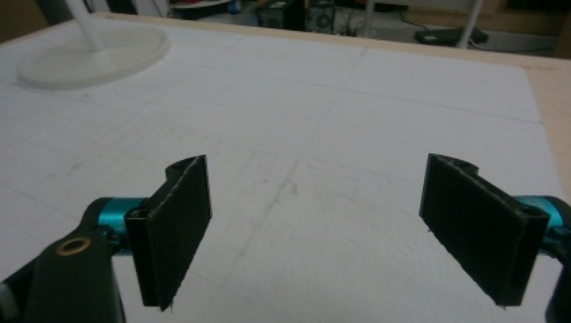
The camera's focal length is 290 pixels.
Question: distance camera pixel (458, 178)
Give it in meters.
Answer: Roughly 0.084 m from the viewpoint.

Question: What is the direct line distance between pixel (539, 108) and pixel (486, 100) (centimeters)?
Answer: Straight line: 6.8 cm.

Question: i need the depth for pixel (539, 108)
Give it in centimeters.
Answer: About 32.1 cm.

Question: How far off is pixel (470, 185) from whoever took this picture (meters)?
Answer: Close to 0.079 m.

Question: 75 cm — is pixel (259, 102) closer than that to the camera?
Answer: Yes

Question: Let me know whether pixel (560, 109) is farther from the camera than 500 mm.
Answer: No

